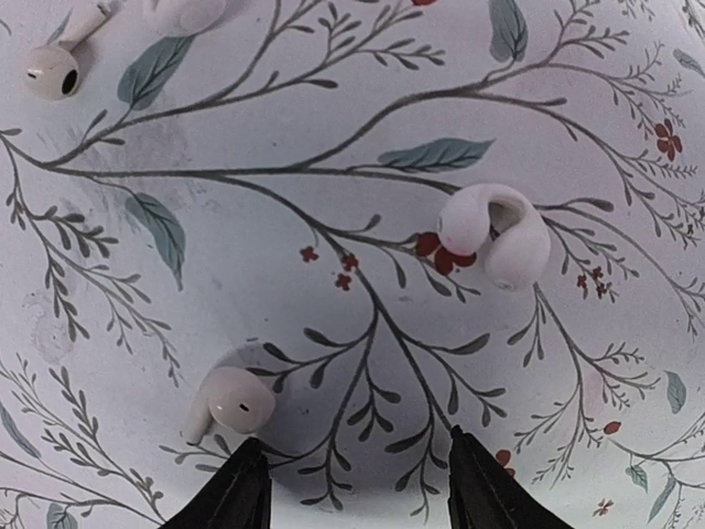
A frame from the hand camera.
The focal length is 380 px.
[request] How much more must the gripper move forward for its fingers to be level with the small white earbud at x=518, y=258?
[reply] 0.4 in
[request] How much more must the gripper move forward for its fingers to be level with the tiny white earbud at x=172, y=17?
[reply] 0.9 in
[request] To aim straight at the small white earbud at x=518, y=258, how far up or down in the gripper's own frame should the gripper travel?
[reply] 2.1 in up
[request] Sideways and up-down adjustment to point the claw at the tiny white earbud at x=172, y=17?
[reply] 1.7 in to the left, 4.3 in up
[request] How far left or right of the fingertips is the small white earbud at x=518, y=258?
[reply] 1.4 in to the right
